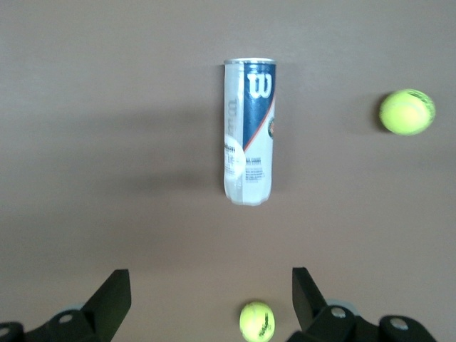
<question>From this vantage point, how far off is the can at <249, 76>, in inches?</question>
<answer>14.1 in</answer>
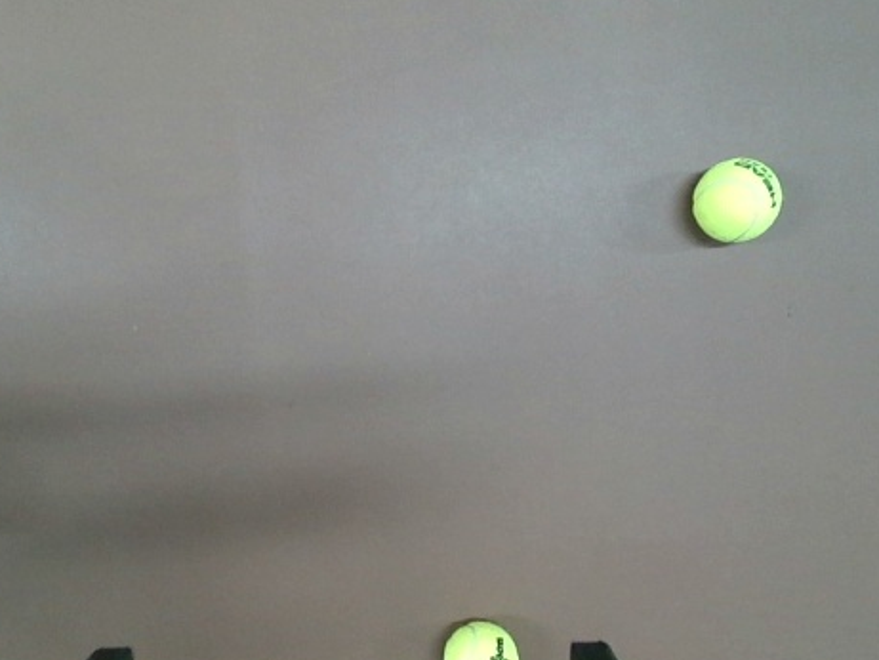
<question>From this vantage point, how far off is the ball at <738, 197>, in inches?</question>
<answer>22.5 in</answer>
